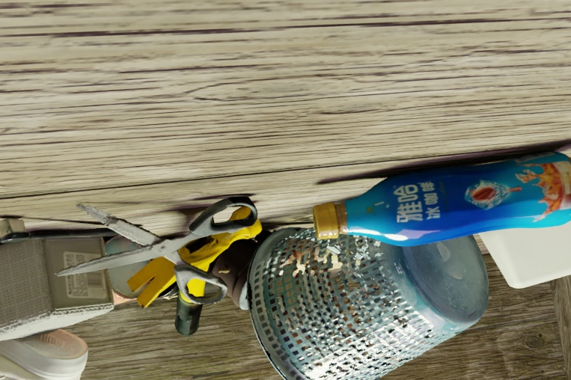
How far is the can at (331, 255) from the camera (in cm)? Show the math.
Endpoints: (287, 256), (373, 257)
Actual size: about 11.7 cm
Size in the image = sqrt((373 - 287)^2 + (257 - 256)^2) = 86 px
Focal length: about 690 px
Distance from the camera = focal length * actual size / size in the image = 690 * 11.7 / 86 = 93.9 cm
